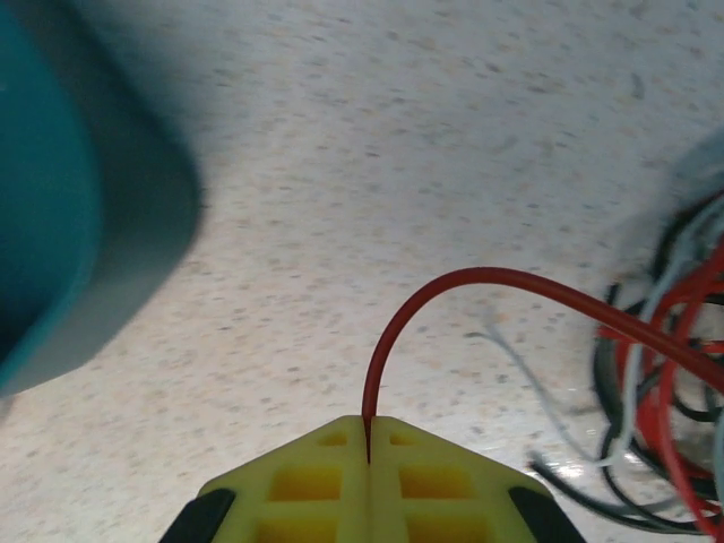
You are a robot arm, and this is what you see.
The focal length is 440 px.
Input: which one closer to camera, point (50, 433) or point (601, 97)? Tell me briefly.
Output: point (601, 97)
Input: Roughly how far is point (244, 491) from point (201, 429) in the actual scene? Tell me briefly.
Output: ~16.6 centimetres
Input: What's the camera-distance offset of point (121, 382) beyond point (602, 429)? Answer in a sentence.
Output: My estimate is 7.1 centimetres.
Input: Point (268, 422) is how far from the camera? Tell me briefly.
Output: 20.0 centimetres, roughly.
